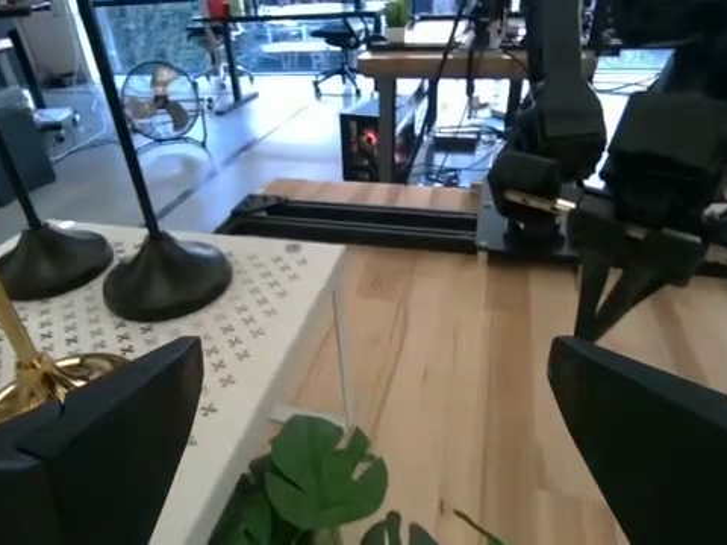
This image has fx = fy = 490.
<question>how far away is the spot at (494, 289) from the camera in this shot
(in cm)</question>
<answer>54.8 cm.</answer>
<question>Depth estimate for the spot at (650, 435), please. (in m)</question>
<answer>0.080 m.</answer>
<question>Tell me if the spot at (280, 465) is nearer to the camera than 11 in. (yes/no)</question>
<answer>Yes.</answer>
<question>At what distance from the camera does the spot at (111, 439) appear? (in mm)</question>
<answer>69 mm.</answer>
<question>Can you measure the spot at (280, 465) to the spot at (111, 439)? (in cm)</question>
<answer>13.5 cm.</answer>
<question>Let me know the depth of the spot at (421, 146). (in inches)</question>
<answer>118.4 in.</answer>
